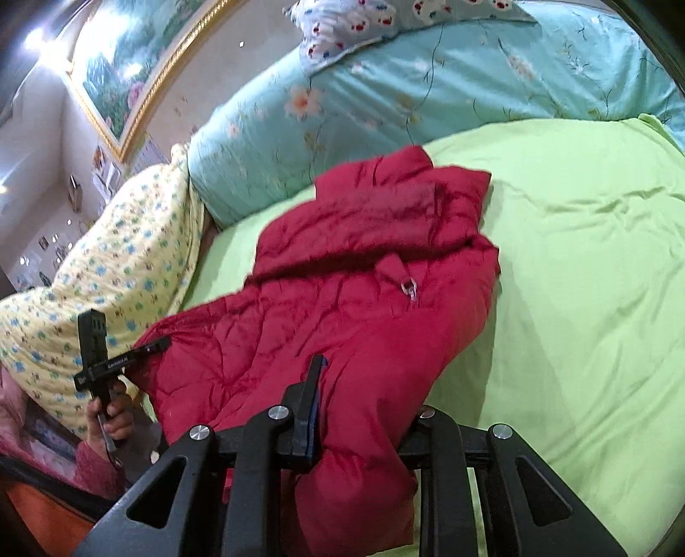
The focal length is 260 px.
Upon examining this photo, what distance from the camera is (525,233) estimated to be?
285 mm

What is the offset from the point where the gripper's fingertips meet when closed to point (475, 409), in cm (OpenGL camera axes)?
(11.0, -6.7, -6.5)

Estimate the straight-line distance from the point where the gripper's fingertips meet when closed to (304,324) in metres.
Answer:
0.24

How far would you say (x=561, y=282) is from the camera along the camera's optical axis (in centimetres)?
21.6

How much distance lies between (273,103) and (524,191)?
61.1 centimetres

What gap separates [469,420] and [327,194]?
0.52 metres

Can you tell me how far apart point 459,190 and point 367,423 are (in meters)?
0.36

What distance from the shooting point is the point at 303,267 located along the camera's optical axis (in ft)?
1.42

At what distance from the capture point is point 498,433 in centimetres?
6.5

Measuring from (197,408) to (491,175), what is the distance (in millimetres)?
544

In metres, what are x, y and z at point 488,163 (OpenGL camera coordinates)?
(0.271, 0.246, -0.409)

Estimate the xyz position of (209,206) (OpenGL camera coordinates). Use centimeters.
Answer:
(-51.3, 31.7, -84.9)

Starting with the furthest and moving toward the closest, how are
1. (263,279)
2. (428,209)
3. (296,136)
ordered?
(296,136)
(263,279)
(428,209)

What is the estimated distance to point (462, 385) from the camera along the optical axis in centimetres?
21.5

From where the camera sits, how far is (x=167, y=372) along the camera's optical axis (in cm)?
27.8

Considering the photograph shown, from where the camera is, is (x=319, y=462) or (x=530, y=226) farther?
(x=530, y=226)

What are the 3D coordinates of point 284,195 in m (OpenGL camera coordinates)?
(-0.194, 0.297, -0.758)

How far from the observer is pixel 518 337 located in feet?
0.70

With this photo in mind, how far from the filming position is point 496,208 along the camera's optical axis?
0.34 meters

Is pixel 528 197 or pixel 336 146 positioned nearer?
pixel 528 197

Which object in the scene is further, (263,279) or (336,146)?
(336,146)

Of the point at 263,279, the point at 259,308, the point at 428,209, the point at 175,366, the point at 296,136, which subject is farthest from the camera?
the point at 296,136

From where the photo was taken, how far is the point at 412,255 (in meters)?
0.34

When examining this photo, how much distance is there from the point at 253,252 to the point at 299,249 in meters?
0.31

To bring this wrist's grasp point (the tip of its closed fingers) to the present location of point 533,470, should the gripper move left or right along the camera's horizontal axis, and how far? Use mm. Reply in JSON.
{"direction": "right", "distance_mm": 52}

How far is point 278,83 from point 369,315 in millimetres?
617

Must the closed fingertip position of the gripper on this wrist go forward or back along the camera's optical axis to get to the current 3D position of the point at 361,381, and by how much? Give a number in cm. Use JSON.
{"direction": "back", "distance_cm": 3.9}
